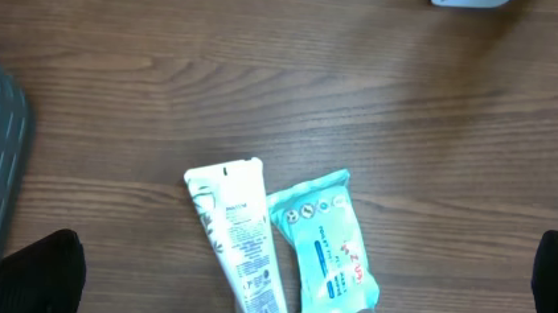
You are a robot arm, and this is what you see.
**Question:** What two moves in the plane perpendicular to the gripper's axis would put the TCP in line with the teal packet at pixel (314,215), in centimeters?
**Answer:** Right 1.0 centimeters / down 19.0 centimeters.

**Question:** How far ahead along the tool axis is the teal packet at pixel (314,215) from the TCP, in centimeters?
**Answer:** 23.2 centimeters.

